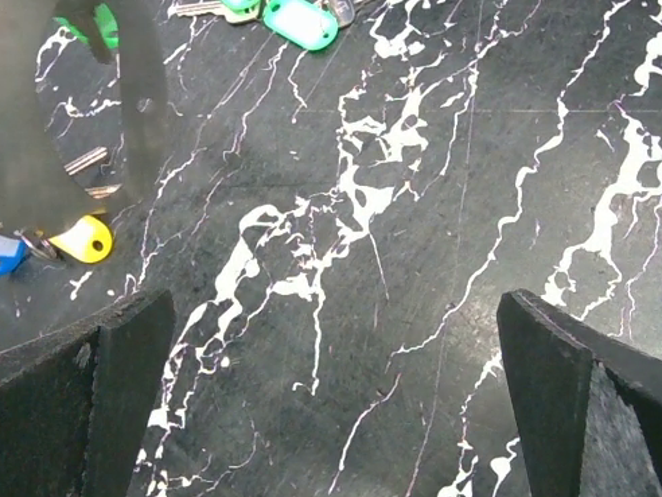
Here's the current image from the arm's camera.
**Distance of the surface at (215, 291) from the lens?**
roughly 27.4cm

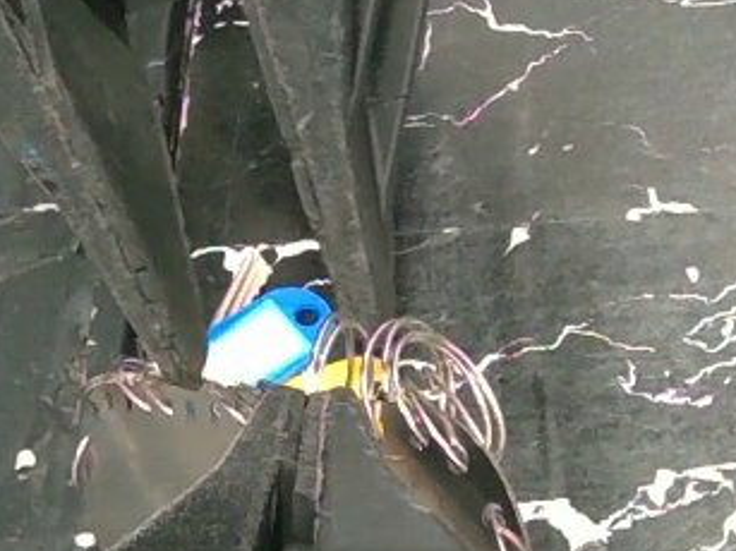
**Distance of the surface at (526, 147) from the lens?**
roughly 27.2cm

